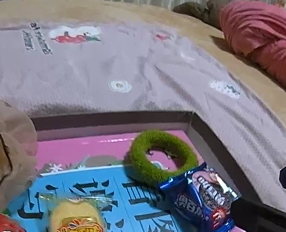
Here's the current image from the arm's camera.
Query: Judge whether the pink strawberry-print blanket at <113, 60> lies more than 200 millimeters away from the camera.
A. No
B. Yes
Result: B
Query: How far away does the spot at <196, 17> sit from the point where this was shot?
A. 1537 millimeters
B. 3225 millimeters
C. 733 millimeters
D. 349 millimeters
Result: A
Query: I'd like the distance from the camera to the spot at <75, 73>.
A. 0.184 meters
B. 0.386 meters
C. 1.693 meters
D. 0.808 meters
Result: B
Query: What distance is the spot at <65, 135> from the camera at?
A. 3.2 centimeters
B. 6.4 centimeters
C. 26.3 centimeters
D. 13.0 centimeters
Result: C
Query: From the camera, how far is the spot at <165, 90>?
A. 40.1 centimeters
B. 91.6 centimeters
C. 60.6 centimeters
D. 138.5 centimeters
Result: A
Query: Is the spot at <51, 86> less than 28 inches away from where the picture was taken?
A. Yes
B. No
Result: A
